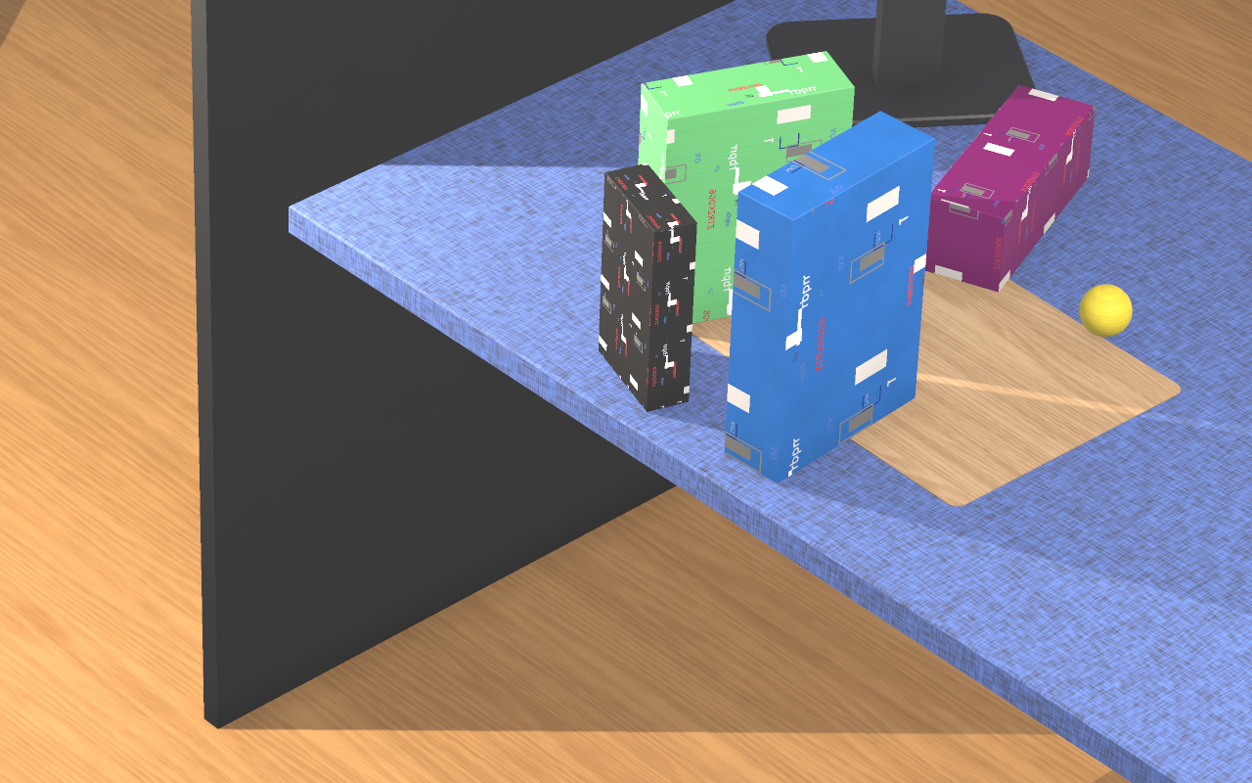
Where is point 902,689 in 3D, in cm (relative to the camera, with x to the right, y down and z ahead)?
(25.5, 27.5, 482.1)

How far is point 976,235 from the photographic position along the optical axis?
424.7cm

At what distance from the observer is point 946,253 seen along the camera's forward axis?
168.11 inches

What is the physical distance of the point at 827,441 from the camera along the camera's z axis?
406.8 centimetres

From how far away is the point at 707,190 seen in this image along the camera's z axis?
163.18 inches

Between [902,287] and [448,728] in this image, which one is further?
[448,728]

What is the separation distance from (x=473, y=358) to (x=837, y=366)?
787 millimetres

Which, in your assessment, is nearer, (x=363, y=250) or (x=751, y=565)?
(x=363, y=250)

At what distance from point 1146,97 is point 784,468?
1.745 m

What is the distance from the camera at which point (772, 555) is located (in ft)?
16.348

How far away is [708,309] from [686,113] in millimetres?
191

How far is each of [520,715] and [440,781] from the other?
0.393 ft

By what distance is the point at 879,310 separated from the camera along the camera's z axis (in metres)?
4.045

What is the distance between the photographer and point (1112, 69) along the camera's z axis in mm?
5727

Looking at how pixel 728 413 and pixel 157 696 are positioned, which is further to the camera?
pixel 157 696

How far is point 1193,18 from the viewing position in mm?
5824

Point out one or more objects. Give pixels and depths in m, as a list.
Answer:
- monitor [916, 61]: 4.496 m

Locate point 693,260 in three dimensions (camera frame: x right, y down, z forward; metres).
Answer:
(0.053, -0.101, 4.049)
